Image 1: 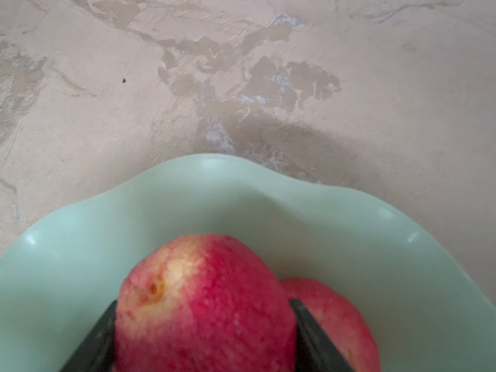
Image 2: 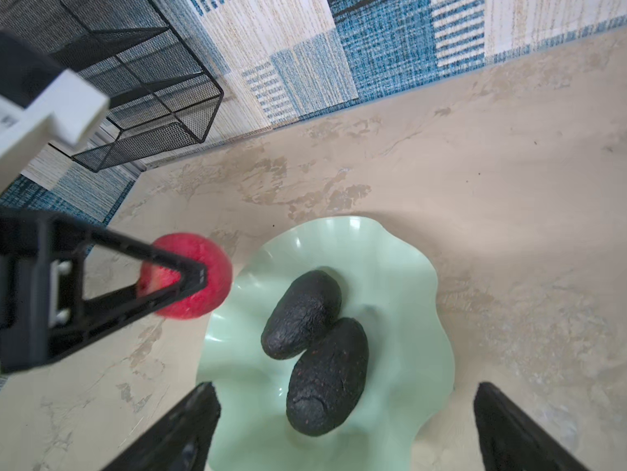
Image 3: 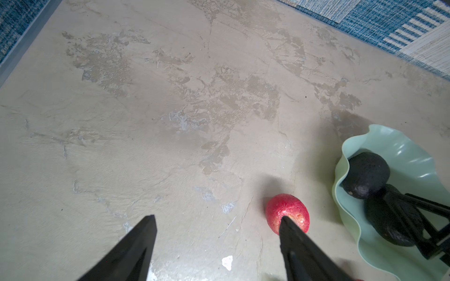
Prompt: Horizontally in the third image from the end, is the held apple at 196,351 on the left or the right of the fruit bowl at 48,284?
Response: right

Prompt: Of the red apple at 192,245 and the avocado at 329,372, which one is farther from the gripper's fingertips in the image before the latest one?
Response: the red apple

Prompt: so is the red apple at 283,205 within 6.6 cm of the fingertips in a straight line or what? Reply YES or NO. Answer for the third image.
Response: NO

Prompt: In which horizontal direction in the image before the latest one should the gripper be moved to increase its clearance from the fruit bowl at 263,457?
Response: right

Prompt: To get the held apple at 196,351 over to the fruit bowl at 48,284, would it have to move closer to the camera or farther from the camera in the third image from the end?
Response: farther

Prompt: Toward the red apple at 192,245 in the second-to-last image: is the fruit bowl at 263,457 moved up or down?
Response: up

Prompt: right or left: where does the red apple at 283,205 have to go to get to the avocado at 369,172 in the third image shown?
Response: right

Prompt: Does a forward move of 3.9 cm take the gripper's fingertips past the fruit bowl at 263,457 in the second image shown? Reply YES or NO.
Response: NO

